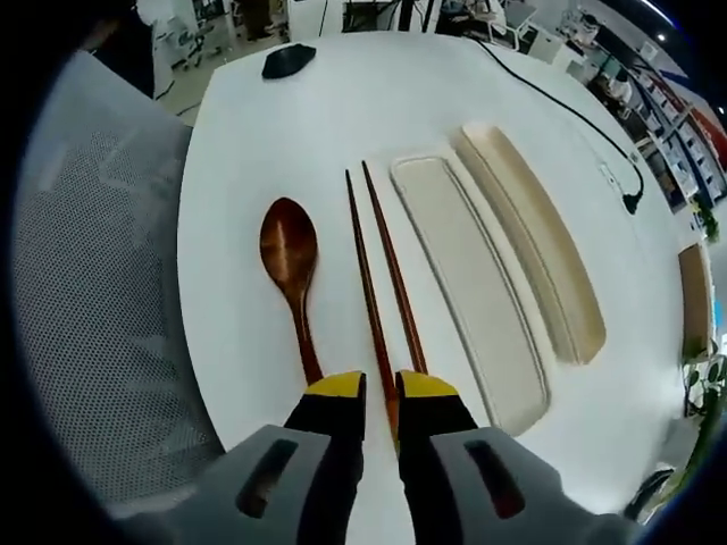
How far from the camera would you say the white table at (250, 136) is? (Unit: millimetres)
202 mm.

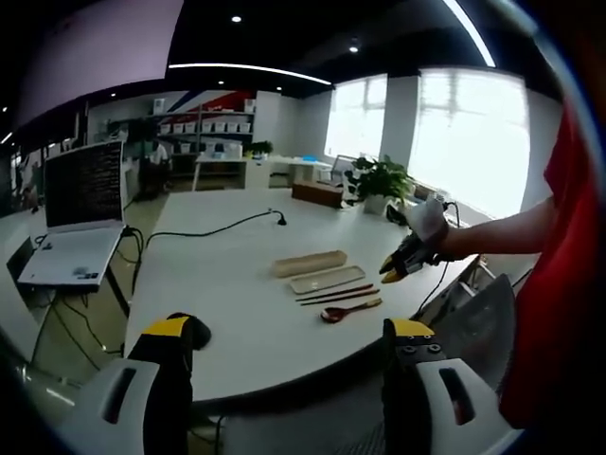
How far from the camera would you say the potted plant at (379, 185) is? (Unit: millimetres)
1159 mm.

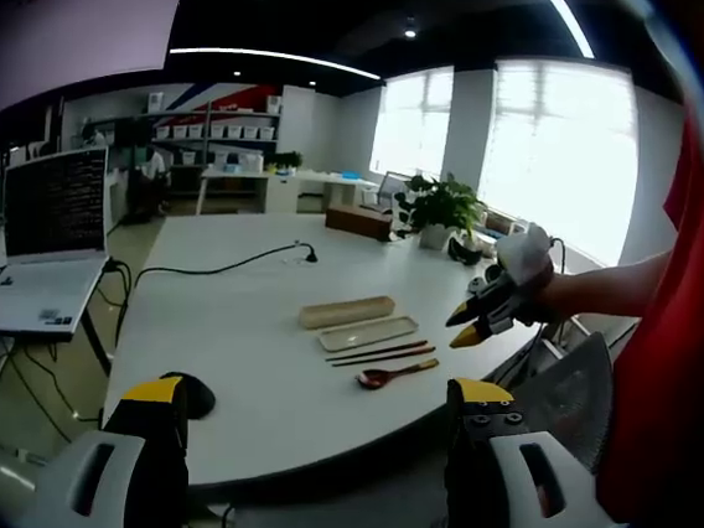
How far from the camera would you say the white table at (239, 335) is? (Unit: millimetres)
469 mm.

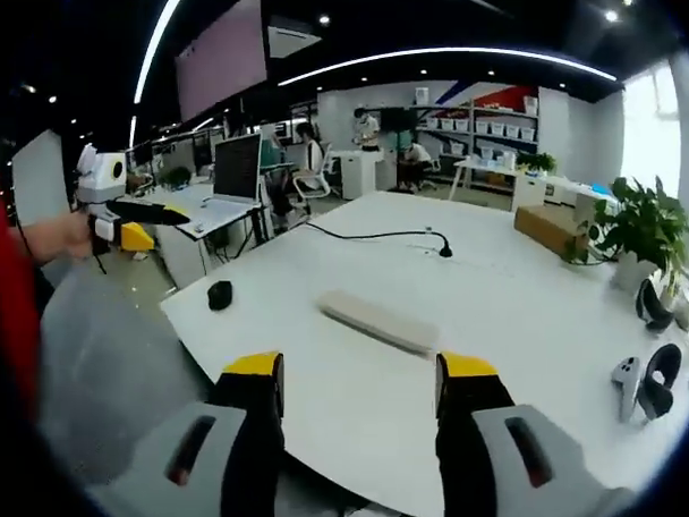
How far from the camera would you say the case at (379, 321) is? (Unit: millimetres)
424 mm.

